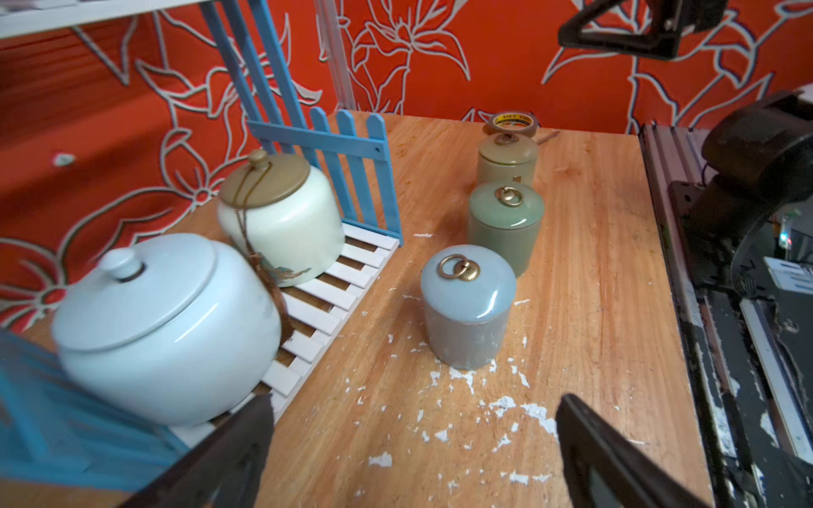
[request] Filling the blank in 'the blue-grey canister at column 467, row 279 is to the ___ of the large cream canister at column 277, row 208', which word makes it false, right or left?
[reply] left
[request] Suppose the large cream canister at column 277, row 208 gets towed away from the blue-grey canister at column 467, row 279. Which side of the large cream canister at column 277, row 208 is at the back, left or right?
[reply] right
